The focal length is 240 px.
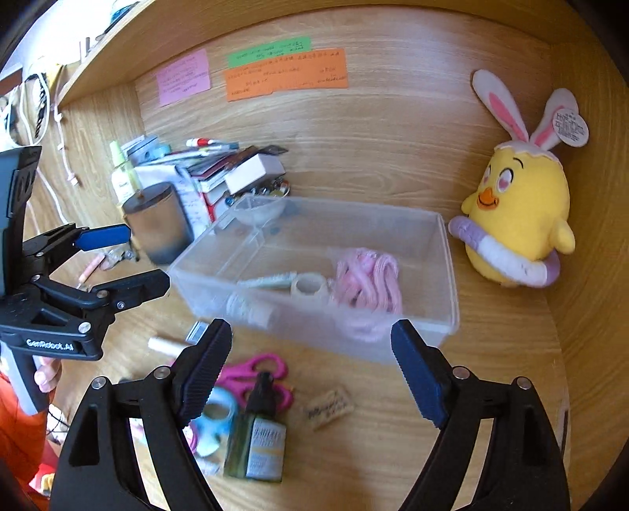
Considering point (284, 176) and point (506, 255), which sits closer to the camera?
point (506, 255)

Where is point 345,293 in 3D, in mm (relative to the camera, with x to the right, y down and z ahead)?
(36, 33, 245)

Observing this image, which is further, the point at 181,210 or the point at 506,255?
the point at 181,210

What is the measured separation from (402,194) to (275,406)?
0.342 meters

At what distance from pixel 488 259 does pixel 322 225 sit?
205mm

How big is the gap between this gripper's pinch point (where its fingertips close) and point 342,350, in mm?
97

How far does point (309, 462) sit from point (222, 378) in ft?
0.352

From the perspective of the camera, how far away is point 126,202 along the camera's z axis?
0.966 feet

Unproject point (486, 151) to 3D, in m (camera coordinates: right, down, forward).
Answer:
(0.259, -0.160, 0.261)

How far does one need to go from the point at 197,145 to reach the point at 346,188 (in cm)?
29.5

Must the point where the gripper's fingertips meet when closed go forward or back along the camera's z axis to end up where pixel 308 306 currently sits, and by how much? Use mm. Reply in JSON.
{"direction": "forward", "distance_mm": 43}

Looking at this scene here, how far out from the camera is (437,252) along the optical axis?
0.748 feet

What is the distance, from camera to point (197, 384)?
0.228 ft

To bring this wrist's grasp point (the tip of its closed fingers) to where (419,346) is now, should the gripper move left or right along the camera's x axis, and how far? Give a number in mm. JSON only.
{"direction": "right", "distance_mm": 42}

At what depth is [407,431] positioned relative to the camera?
0.148 meters

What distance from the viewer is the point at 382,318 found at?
15.7 cm

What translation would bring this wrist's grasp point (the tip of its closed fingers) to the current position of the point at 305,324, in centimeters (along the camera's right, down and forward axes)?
(-0.5, 1.5, 6.5)

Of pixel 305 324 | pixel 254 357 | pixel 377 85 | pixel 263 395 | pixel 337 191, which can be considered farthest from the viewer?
pixel 337 191

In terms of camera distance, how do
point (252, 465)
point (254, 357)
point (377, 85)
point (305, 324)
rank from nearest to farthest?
point (252, 465), point (305, 324), point (254, 357), point (377, 85)

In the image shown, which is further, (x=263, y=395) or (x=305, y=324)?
(x=305, y=324)

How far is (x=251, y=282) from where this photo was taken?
278mm

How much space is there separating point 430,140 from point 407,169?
60 millimetres

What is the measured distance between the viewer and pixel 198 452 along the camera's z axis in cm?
13.5

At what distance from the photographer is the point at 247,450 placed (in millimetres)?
119

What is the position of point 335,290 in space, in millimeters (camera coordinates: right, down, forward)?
(27, 31, 253)

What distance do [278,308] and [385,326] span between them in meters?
0.084

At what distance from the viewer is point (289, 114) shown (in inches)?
13.12
